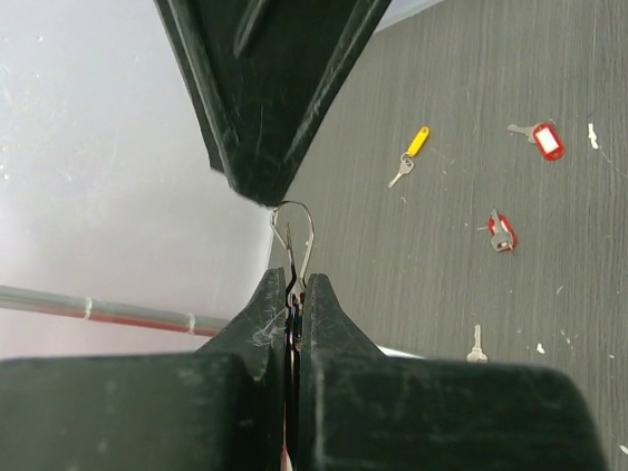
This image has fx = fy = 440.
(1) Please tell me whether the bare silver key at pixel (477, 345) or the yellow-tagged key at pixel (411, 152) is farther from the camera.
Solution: The yellow-tagged key.
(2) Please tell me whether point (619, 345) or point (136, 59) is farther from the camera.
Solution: Point (136, 59).
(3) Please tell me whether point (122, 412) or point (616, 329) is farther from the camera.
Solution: Point (616, 329).
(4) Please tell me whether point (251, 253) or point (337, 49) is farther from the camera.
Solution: Point (251, 253).
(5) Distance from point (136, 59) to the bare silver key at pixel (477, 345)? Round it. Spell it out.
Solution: Sixty-eight centimetres.
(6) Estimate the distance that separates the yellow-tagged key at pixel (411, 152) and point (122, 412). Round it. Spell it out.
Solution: Sixty-six centimetres.
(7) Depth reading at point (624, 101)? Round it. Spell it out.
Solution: Forty-six centimetres.
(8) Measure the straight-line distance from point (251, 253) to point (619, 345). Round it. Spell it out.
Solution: Sixty-one centimetres.
